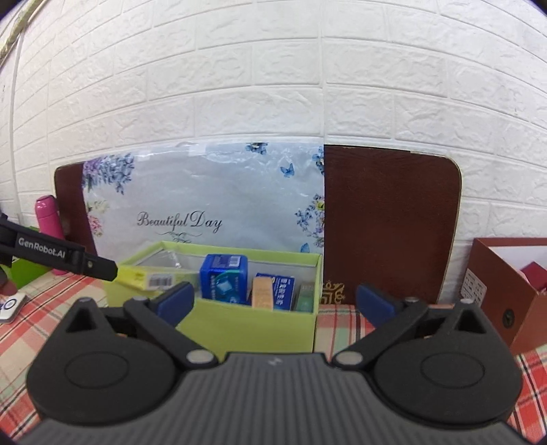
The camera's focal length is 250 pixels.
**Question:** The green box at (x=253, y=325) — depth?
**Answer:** about 9.2 in

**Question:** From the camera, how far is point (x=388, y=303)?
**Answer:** about 3.8 in

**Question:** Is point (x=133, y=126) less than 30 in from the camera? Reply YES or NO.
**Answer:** YES

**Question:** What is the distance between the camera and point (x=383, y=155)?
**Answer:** about 12.4 in

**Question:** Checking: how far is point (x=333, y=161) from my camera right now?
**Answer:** about 13.0 in

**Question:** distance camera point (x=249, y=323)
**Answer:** about 9.2 in

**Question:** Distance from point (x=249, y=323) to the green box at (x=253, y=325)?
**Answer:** about 0.2 in

